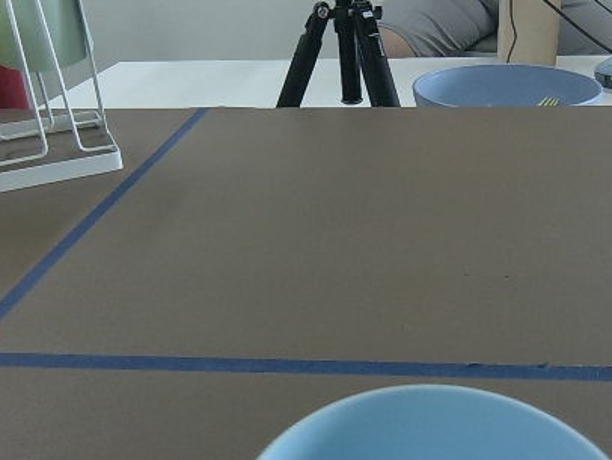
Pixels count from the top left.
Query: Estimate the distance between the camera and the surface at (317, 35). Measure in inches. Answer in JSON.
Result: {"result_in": 27.6}
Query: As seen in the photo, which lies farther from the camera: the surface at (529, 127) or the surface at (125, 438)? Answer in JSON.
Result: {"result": "surface at (529, 127)"}
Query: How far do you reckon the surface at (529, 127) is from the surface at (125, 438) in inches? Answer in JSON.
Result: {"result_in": 17.0}
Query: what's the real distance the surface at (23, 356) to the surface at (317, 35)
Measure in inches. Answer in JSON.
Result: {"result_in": 18.4}
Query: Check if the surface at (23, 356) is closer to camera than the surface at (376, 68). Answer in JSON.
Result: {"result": true}
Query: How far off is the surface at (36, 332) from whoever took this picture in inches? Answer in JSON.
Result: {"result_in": 13.8}
